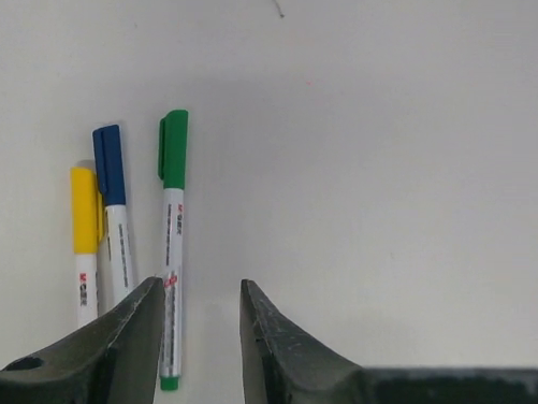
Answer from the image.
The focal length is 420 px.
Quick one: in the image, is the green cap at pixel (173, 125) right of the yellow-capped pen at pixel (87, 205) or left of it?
Right
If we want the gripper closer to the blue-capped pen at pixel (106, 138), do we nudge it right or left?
Left
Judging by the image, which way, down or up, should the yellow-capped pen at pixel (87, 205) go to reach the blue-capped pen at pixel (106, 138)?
Up
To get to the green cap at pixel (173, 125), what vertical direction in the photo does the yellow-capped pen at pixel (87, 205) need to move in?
Up
